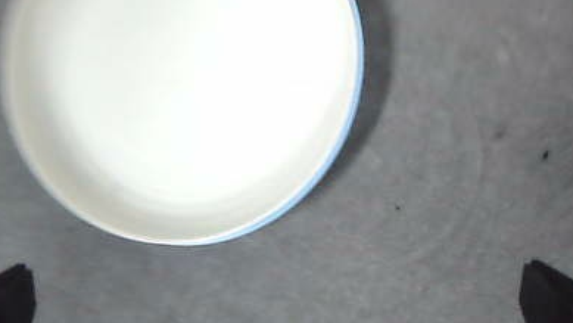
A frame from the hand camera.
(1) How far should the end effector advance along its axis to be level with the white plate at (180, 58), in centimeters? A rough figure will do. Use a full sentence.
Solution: In the pointing direction, the distance still to close between the jaws and the white plate at (180, 58) is 27 cm.
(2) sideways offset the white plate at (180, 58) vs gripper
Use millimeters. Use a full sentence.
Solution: The left-right offset of the white plate at (180, 58) with respect to the end effector is 57 mm to the left.
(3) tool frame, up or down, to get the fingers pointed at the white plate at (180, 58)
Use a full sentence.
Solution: In the gripper's own frame, the vertical direction toward the white plate at (180, 58) is down.
